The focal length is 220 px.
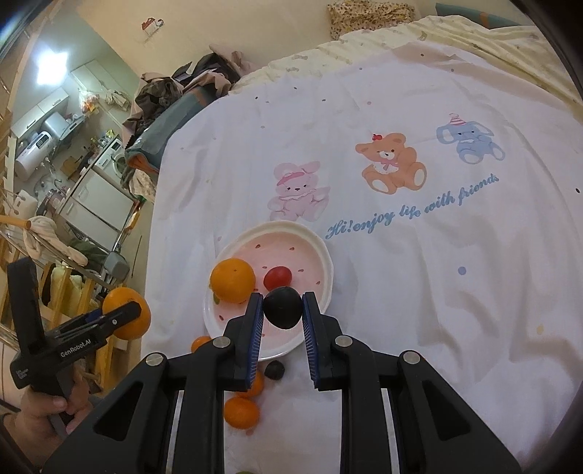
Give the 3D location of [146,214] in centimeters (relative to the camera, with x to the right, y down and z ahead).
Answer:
(-142.6, -29.0, 204.1)

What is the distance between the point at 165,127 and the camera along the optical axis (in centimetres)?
54.2

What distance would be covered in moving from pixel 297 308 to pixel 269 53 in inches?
61.13

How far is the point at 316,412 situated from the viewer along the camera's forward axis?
18.8 centimetres

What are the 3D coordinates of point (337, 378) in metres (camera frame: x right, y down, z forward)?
(0.018, 0.045, 0.063)

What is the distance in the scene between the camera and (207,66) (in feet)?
3.060

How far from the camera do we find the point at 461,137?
0.253 meters

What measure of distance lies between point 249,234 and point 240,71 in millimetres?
1211

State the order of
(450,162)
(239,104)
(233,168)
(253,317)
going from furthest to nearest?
(239,104), (233,168), (450,162), (253,317)

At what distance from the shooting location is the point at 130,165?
480 millimetres

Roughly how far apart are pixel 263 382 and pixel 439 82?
0.698m

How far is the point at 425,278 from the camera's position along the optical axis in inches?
8.23

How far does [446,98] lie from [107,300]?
680 millimetres

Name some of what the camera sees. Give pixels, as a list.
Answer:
- elephant [470, 132]

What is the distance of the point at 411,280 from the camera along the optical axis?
0.712ft

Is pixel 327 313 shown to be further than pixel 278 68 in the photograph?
No

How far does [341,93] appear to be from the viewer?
1.549 ft

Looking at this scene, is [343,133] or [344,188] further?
[343,133]
